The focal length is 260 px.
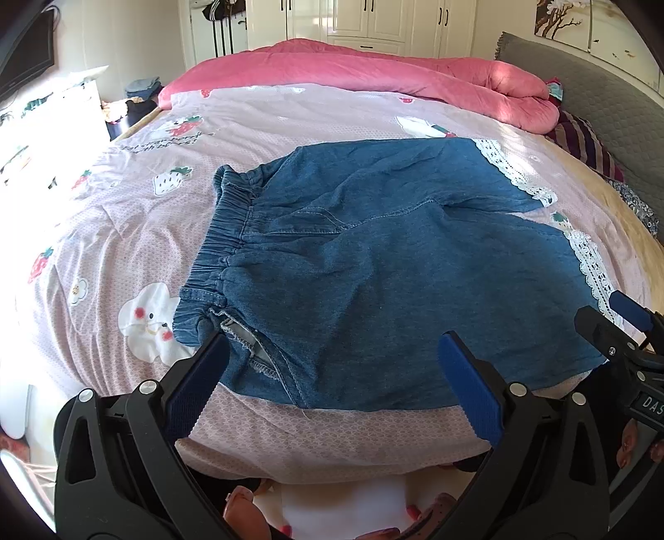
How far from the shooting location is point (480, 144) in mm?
416

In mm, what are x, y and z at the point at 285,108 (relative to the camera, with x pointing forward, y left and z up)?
(486, 102, 349)

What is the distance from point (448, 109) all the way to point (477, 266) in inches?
23.04

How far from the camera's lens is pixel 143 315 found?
0.580 ft

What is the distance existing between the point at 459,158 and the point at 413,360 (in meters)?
0.35

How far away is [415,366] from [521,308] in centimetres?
11.9

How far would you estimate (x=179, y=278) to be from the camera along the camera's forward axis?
20.3 centimetres

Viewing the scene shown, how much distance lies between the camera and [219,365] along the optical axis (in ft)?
0.31

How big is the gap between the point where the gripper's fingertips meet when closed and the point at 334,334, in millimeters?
30

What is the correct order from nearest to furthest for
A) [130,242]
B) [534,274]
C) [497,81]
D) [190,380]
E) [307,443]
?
[190,380] < [307,443] < [534,274] < [130,242] < [497,81]

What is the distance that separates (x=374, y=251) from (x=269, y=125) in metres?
0.37

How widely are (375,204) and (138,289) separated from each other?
25.3 centimetres

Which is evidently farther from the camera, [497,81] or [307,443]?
[497,81]

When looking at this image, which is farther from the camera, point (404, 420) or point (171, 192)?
point (171, 192)

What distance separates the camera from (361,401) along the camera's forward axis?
140 mm

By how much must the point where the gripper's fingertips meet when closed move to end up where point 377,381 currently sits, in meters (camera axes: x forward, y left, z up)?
(0.016, -0.029, -0.039)

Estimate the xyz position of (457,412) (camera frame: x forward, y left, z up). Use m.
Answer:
(0.155, -0.097, -0.114)

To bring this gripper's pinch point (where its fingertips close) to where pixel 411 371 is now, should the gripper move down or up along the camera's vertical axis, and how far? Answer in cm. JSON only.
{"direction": "down", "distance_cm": 3.5}

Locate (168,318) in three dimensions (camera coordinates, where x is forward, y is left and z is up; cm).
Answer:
(18.0, 13.7, -4.5)

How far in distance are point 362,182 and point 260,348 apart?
0.21m

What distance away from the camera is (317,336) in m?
0.16

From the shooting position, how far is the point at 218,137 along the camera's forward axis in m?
0.40

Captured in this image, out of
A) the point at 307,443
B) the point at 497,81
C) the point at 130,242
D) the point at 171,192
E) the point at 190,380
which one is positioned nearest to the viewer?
the point at 190,380

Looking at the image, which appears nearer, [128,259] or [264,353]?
[264,353]

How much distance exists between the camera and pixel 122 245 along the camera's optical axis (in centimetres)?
22.3

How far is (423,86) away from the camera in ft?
1.94

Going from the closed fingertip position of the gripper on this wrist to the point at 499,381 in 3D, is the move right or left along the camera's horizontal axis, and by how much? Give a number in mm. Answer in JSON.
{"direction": "right", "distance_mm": 57}
